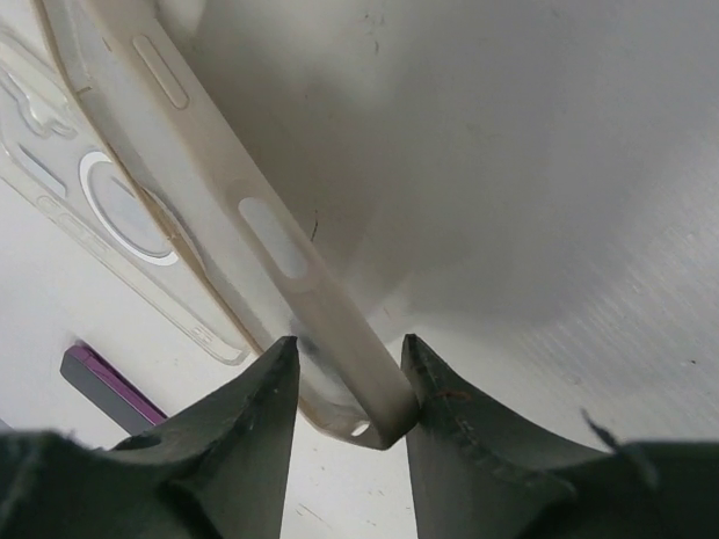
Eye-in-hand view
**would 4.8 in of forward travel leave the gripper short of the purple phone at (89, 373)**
no

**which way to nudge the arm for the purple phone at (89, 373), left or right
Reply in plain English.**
The side of the gripper that the purple phone at (89, 373) is on is the left.

